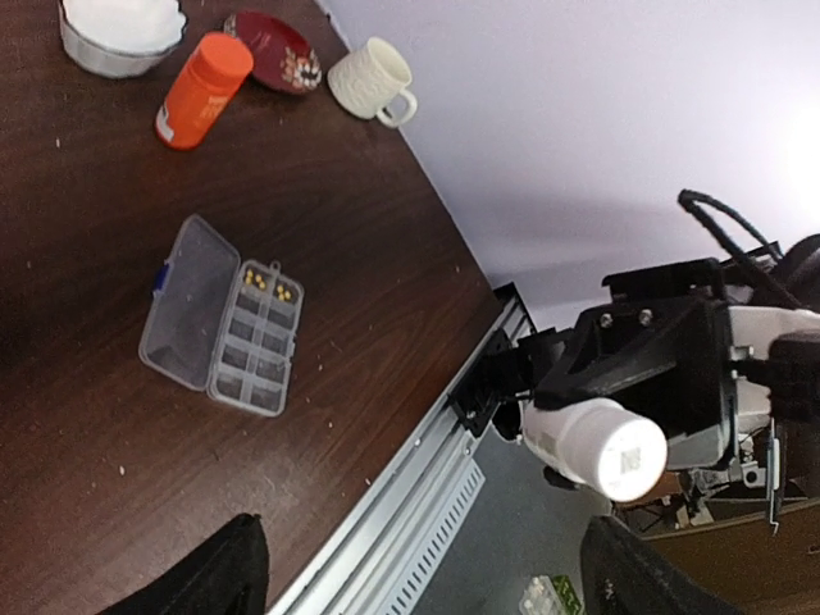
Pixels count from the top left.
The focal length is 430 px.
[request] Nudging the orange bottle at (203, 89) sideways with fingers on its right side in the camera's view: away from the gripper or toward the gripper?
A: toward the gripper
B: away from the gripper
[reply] B: away from the gripper
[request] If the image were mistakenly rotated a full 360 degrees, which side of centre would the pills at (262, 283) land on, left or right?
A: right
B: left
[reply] B: left
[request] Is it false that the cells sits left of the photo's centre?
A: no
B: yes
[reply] A: no
